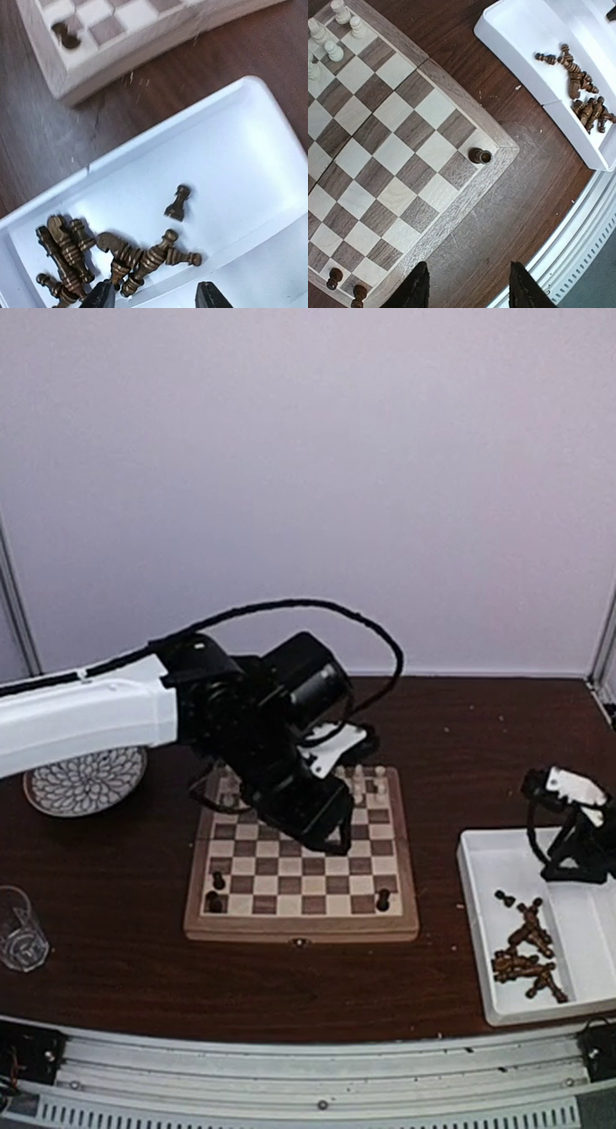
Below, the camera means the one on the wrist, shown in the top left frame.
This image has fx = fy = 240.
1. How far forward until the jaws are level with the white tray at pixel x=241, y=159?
Something like 11.1 centimeters.
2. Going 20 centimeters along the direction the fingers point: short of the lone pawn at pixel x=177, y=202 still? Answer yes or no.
no
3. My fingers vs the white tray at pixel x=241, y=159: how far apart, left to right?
7.0 centimeters right to line up with the white tray at pixel x=241, y=159.
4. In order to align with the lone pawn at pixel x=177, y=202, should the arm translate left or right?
It's right for the lone pawn at pixel x=177, y=202.
